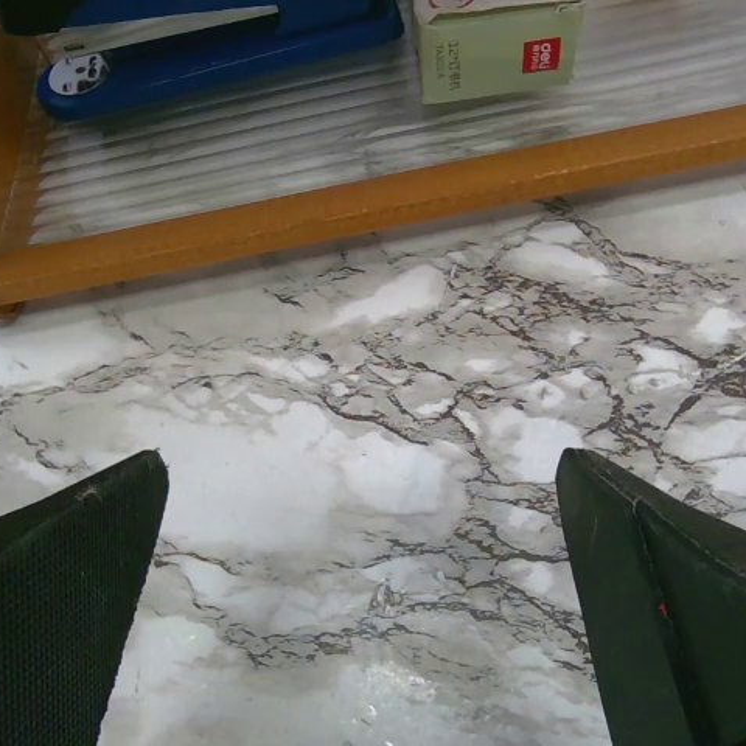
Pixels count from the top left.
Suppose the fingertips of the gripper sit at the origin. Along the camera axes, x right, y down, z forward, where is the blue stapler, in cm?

(-6.7, -15.3, 12.0)

